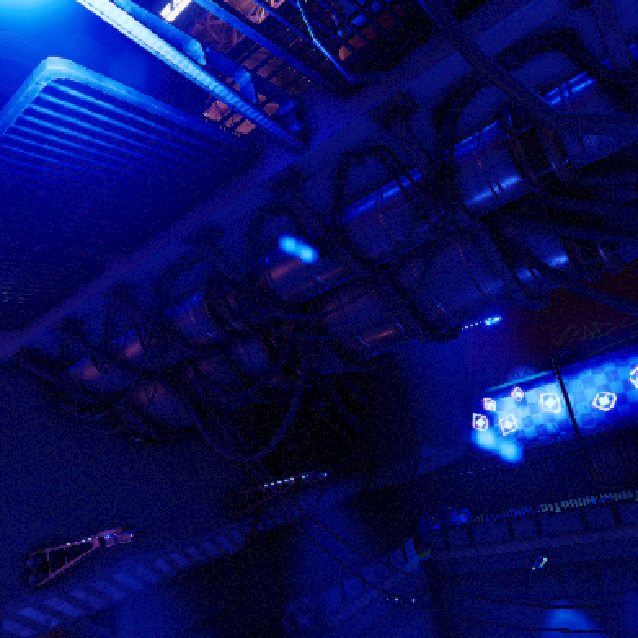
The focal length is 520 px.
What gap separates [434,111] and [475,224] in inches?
51.4

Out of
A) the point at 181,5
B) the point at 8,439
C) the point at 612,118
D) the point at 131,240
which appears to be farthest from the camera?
the point at 181,5

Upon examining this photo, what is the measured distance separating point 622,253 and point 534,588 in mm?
14436

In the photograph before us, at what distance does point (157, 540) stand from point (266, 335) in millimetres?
5670

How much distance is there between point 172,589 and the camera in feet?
39.3

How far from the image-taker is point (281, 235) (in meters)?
7.75

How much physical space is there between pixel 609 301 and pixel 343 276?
3.32m

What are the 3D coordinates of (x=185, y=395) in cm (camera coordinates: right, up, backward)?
(-229, -136, -956)

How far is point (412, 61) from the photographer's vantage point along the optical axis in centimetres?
227

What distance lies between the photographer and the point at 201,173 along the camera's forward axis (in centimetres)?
678

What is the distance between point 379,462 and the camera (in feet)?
65.3

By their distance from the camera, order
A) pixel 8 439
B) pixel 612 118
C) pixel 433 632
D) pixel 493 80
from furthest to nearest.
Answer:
1. pixel 433 632
2. pixel 8 439
3. pixel 493 80
4. pixel 612 118

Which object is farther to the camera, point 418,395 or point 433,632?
point 418,395

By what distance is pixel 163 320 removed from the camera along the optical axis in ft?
29.4

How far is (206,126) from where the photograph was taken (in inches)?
216

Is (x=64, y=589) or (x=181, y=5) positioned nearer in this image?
(x=64, y=589)

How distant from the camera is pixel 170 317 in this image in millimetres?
8846

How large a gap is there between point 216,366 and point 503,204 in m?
5.87

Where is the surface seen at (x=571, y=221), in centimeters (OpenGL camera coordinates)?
(300, 116, -586)

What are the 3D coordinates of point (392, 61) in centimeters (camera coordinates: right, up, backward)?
(73, 247, -503)

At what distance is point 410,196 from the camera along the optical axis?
555 centimetres

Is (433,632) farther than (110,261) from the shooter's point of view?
Yes

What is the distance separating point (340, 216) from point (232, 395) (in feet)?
14.1
